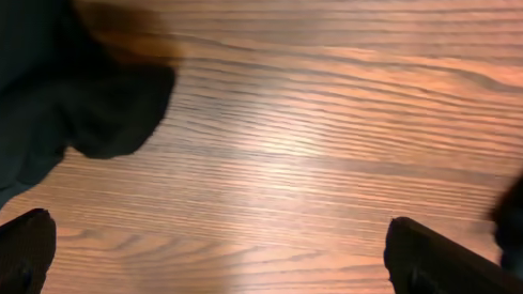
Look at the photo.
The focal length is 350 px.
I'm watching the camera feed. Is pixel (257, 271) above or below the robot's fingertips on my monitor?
below
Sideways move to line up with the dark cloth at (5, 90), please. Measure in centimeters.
left 11.0
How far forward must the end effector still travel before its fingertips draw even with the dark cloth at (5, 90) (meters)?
0.091
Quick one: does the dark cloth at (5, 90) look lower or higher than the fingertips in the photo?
higher
